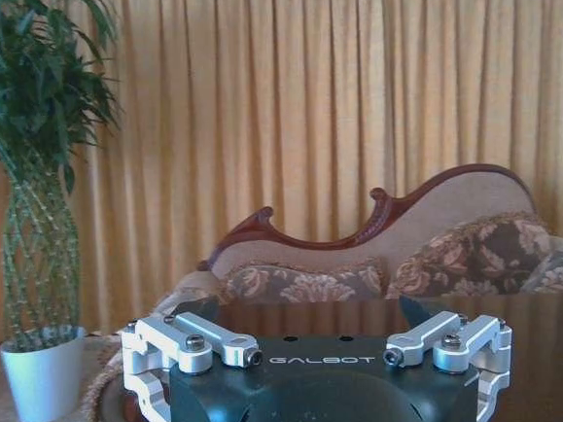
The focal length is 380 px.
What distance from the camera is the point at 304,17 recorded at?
2.338 meters

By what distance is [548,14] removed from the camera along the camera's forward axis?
2.397 m

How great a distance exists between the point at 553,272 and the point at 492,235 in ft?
1.090

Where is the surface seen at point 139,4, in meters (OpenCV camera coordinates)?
(-0.853, -1.243, 2.316)

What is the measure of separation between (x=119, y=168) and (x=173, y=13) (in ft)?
3.287

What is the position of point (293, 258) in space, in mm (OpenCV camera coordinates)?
(57, 226, 1837)

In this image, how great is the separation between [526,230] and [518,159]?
1058mm

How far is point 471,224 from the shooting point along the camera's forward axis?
167.8 centimetres

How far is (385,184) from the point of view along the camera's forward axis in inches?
92.78

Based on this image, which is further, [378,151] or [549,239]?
[378,151]

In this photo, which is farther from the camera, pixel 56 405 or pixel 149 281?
pixel 149 281

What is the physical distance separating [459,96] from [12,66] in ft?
7.821

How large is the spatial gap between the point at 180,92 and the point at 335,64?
973 mm

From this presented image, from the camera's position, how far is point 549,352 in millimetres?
495

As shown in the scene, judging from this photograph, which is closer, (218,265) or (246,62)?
(218,265)

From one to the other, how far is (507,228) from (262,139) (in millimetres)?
1440

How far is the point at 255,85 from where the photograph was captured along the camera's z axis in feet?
7.776

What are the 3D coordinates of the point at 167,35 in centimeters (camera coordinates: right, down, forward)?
(-68.8, -106.4, 233.4)

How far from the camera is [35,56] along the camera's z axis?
1.603 m

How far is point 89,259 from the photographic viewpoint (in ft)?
7.985

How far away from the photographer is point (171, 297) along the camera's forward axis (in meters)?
1.477
